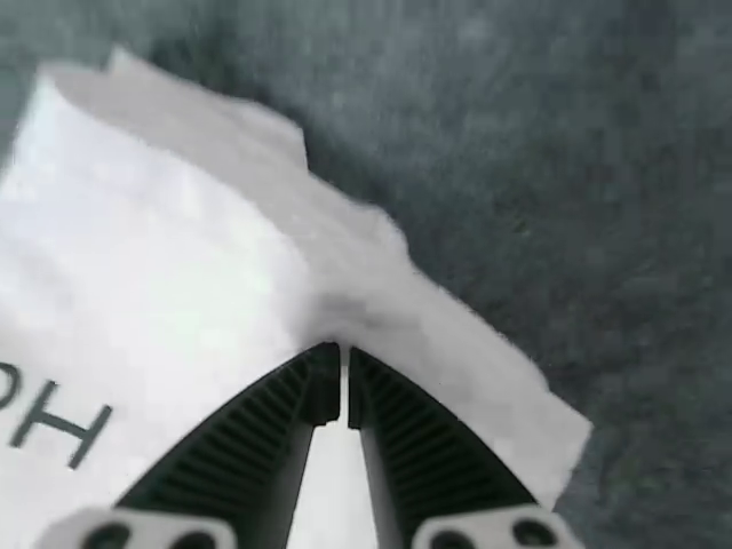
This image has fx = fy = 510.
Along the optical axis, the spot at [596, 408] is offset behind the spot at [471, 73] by 2.1 cm.
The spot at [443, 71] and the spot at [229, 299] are 8.0 cm apart.
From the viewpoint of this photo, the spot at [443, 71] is 12.7 cm away.
